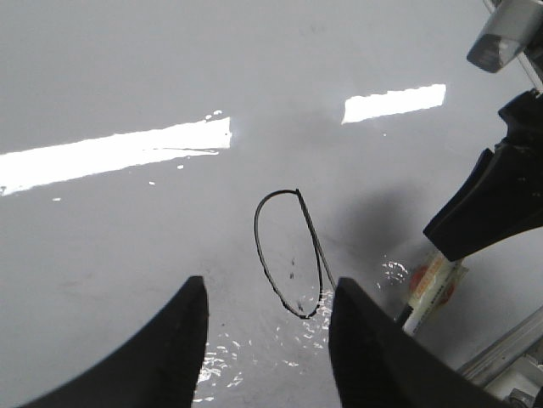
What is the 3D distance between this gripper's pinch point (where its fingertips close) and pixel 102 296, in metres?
0.148

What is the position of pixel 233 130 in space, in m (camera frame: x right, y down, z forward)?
(-0.028, -0.042, 0.309)

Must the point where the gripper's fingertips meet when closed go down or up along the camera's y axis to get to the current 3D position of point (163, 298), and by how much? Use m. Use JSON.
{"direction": "down", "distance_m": 0.031}

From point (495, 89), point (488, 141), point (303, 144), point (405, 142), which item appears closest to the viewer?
point (303, 144)

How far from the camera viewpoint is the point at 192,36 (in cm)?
32.6

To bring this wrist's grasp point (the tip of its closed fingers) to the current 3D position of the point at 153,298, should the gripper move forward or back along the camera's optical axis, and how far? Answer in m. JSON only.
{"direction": "forward", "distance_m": 0.123}

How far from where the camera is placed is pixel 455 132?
0.434m

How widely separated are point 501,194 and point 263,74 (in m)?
0.197

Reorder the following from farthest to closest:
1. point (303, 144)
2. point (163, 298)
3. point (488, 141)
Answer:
point (488, 141) > point (303, 144) > point (163, 298)

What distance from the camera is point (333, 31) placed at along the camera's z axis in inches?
15.98

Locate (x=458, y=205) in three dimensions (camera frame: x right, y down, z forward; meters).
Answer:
(0.115, 0.011, 0.260)

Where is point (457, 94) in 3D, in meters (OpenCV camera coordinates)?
(0.203, -0.101, 0.462)

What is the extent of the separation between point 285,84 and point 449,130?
0.190 m

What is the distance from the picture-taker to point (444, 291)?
281 mm

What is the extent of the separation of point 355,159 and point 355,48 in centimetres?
12.7

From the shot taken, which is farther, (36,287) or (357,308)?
(36,287)

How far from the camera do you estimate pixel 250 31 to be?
14.02 inches

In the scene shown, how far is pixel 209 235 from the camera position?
0.883 feet

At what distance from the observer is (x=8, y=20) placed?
0.869 feet

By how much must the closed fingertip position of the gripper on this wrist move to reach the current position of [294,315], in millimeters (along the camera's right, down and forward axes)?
(15, 51, 157)

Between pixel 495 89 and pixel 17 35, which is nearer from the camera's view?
pixel 17 35

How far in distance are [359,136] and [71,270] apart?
0.248 meters

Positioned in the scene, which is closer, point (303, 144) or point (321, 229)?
point (321, 229)

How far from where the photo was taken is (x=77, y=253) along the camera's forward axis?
23.2cm

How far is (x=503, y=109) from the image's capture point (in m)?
0.260

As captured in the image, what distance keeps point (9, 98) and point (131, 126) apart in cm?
6.9

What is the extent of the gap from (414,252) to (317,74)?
0.174 m
